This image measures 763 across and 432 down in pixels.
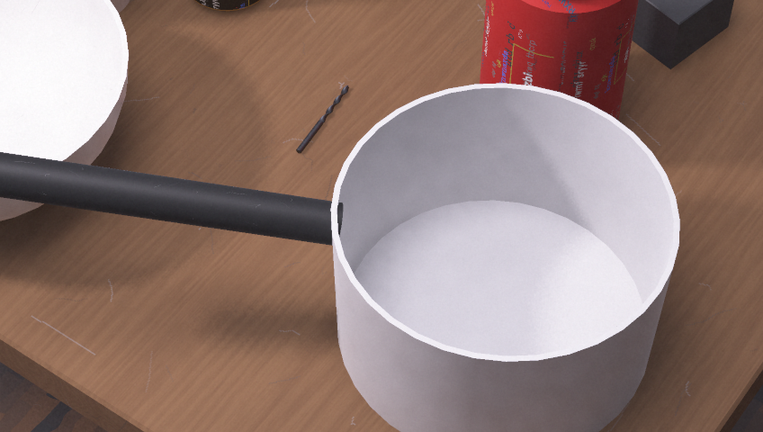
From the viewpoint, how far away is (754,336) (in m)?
1.034

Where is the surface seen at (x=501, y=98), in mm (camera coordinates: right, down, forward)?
(62, -61, 1017)

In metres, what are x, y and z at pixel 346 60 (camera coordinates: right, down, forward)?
(-0.020, -0.090, 1.148)

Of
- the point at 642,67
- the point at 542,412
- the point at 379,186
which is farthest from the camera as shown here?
the point at 642,67

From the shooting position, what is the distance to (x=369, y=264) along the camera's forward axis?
3.460ft

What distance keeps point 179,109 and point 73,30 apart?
74 mm

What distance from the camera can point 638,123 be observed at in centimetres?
112.1

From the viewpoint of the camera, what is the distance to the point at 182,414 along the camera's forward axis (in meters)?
1.001

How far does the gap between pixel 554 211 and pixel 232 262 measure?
0.581 feet

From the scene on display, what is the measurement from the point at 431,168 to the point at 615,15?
0.127 meters

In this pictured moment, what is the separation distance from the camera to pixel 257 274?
3.461 ft

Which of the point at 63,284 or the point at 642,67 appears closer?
the point at 63,284

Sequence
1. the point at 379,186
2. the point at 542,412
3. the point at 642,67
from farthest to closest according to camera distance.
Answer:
1. the point at 642,67
2. the point at 379,186
3. the point at 542,412

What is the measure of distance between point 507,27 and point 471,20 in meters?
0.141

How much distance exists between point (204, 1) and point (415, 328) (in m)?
0.259

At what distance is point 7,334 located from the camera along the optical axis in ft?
3.378

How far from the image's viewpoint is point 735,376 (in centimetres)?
101.9

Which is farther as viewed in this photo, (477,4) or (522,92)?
(477,4)

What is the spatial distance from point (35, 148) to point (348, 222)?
0.203 metres

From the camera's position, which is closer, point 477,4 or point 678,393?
point 678,393

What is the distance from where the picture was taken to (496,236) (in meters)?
1.067

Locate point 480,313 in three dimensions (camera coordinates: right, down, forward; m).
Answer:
(0.052, 0.051, 1.036)

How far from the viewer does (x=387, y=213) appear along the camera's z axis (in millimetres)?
1054
